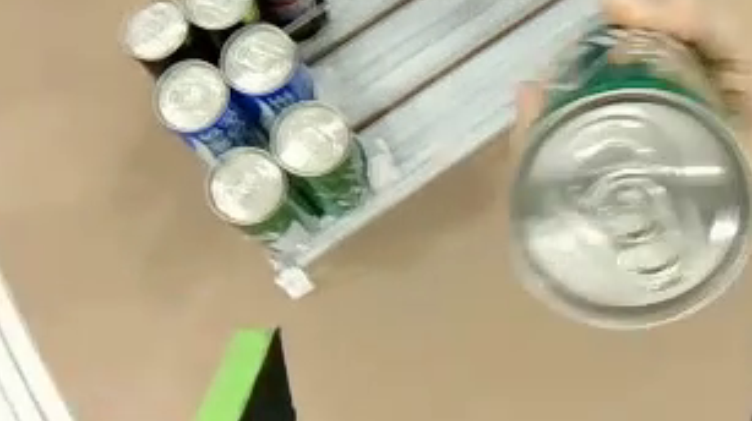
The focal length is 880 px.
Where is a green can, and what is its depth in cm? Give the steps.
Pixel: (317, 148)
Edges: (291, 178), (354, 136)
Apparent span = √((354 − 291)² + (178 − 136)²) = 76 px
Physical span ≈ 5.0 cm
Depth = focal length × physical span ÷ apparent span = 880 × 5.0 ÷ 76 = 57.9 cm
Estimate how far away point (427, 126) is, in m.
0.714
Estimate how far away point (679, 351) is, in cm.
65.8
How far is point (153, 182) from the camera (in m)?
0.702
